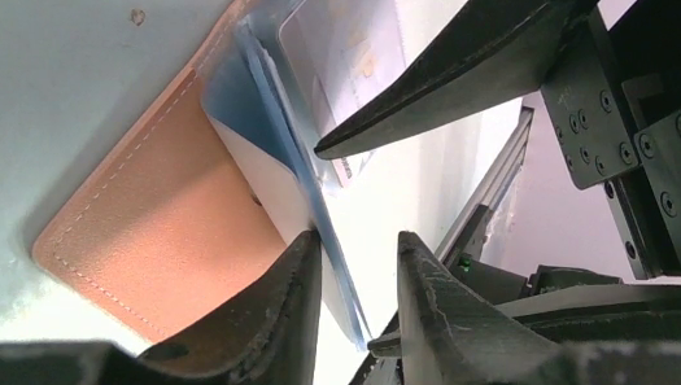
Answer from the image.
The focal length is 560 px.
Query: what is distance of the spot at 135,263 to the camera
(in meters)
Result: 0.151 meters
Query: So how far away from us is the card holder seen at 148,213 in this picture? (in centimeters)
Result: 15.0 centimeters
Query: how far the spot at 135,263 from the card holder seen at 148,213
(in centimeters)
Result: 1.4 centimeters
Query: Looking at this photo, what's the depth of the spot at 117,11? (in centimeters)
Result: 12.5 centimeters
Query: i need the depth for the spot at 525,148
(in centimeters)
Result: 72.3 centimeters
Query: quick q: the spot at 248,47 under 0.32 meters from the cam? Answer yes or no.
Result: yes
